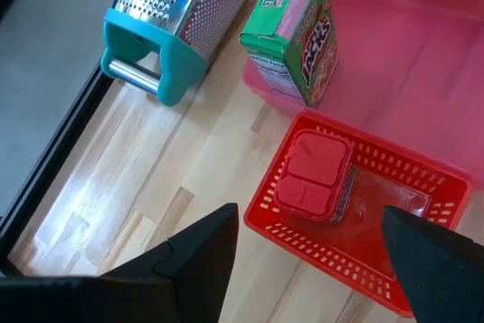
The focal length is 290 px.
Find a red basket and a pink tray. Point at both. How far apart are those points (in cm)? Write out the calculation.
Red basket: pixel (340, 247), depth ≈ 28.1 cm
Pink tray: pixel (450, 81), depth ≈ 29.1 cm
Gap in the image plane ≈ 19.8 cm
Depth gap = 29.1 - 28.1 = 1.0 cm
Distance = sqrt(gap in the image plane^2 + depth gap^2) = sqrt(19.8^2 + 1.0^2) = 19.8 cm
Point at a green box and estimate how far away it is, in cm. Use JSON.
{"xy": [288, 34], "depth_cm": 21.0}
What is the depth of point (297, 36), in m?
0.22
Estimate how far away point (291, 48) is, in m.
0.22
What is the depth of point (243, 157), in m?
0.33
